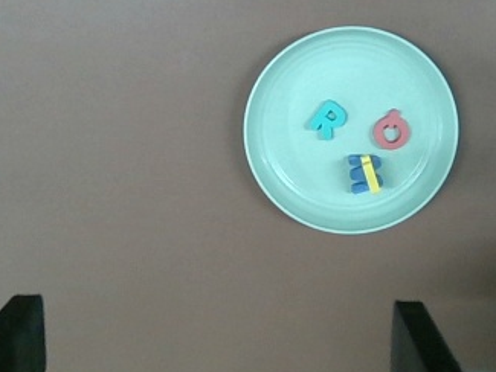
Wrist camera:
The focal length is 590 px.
Tell me which way, left or right, the TCP should go for the pale mint-green round plate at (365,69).
Answer: right
Using the camera on my hand, how far up or down is the pale mint-green round plate from where I point?
Answer: 0.06 m up
Along the approach direction, how far is the pale mint-green round plate past the fingertips?
Answer: 0.41 m
